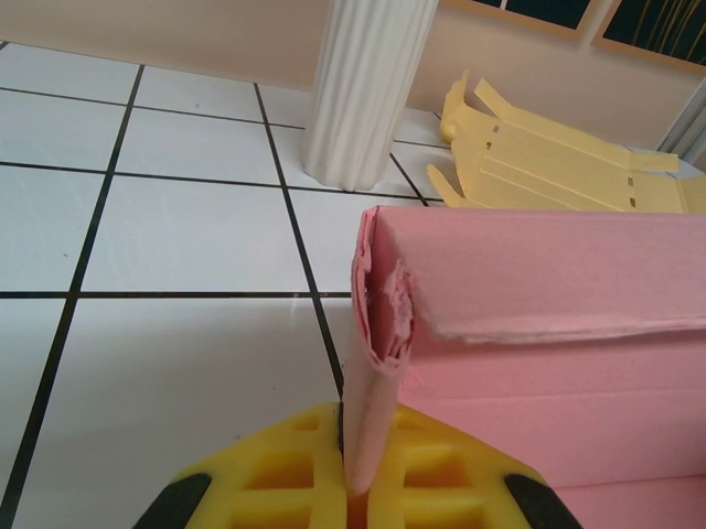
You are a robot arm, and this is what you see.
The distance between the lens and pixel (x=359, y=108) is 0.259m.
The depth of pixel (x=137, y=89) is 0.341m.
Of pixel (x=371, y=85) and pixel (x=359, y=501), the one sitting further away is pixel (x=371, y=85).
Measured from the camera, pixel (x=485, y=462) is 0.067m away.
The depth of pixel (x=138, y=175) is 0.248m.
